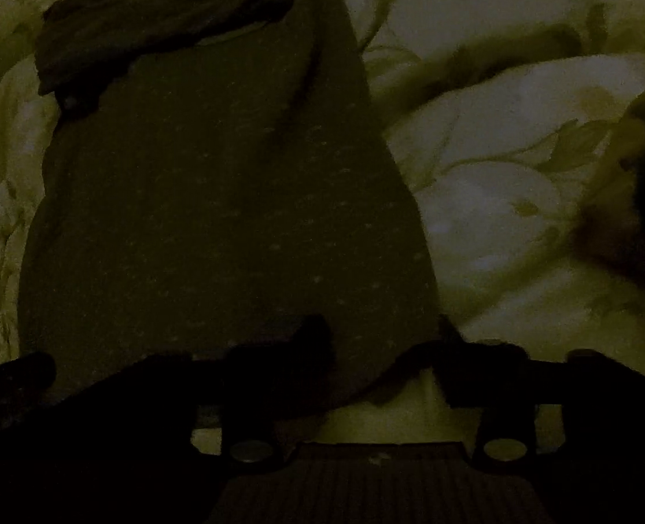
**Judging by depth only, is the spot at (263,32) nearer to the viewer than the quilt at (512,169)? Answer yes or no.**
No

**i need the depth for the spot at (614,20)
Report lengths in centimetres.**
15.1

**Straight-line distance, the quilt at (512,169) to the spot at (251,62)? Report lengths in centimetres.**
15.6

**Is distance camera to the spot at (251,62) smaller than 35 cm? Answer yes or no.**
Yes

